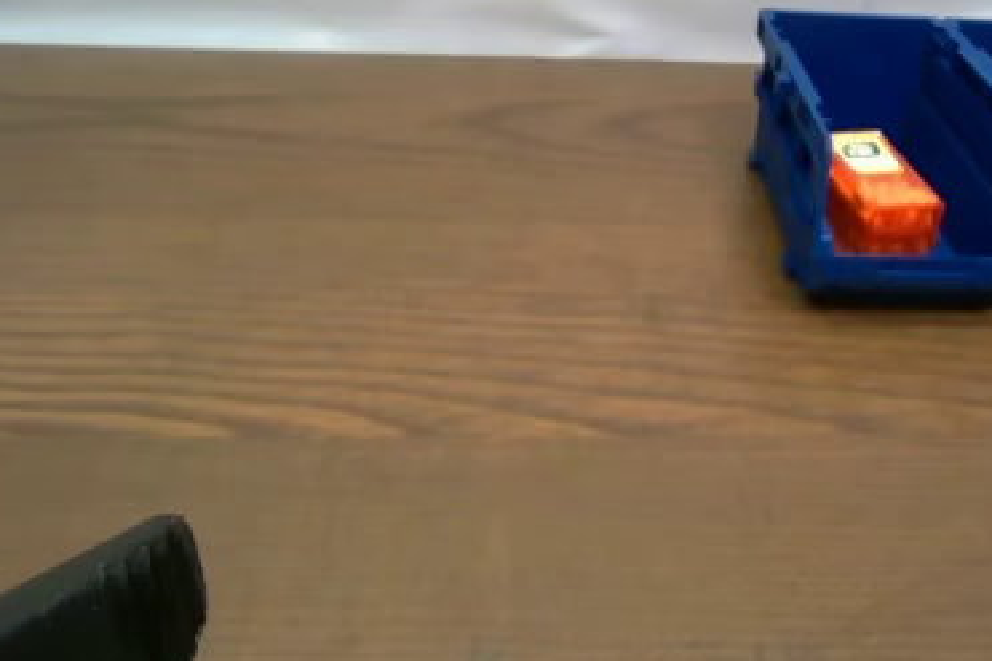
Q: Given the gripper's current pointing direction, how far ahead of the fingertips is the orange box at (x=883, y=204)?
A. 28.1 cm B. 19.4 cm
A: A
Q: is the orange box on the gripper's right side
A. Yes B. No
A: A
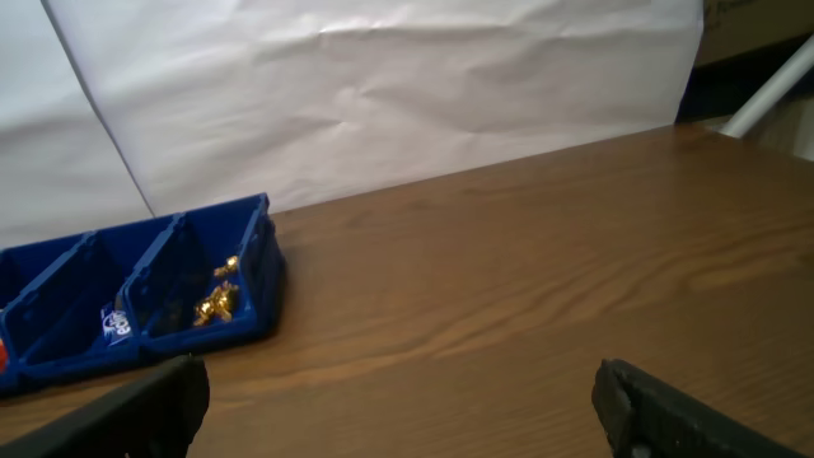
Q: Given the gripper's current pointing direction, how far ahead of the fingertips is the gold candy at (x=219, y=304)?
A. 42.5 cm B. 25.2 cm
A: B
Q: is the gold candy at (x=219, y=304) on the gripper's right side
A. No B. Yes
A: A
